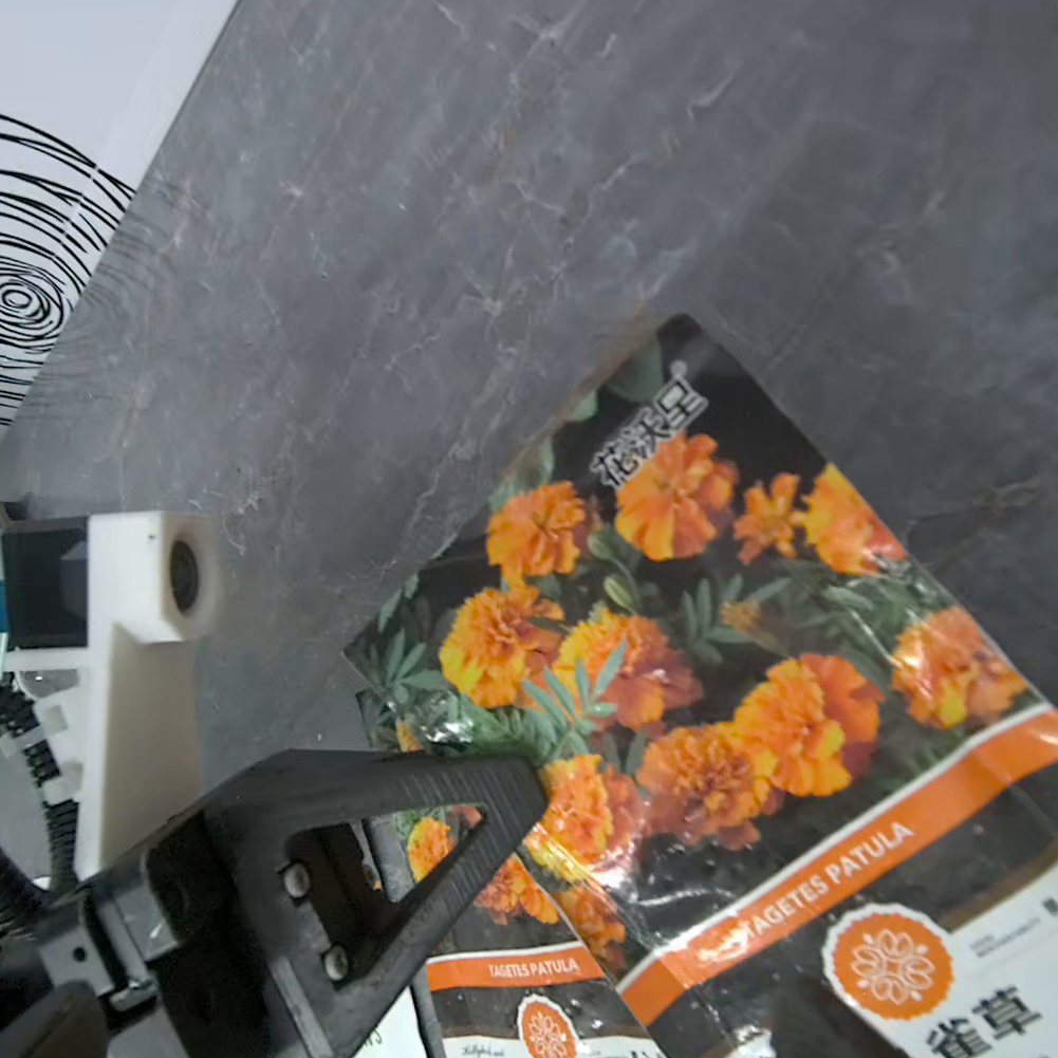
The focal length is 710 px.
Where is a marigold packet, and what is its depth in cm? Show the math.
Pixel: (835, 808)
Edges: (634, 1015), (1011, 664)
Size in pixels = √((1011 − 634)² + (1015 − 664)²) = 515 px
True size ≈ 11.0 cm
Depth = focal length × true size ÷ size in pixels = 710 × 11.0 ÷ 515 = 15.2 cm
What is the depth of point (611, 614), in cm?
16.6
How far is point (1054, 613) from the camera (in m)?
0.151
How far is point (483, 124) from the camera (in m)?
0.254
